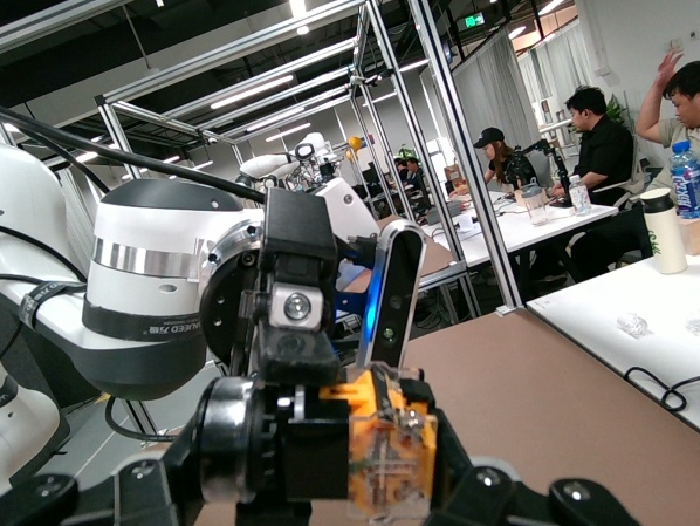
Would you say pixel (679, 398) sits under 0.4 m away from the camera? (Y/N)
N
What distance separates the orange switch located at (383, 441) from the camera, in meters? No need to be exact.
0.12 m from the camera.
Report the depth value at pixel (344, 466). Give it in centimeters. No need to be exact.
Roughly 12 cm from the viewpoint.
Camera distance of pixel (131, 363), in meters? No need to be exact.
Depth: 0.33 m.
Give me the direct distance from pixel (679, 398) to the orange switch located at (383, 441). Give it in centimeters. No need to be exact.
Straight line: 87 cm.
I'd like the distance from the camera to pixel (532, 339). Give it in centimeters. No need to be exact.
About 115 cm.
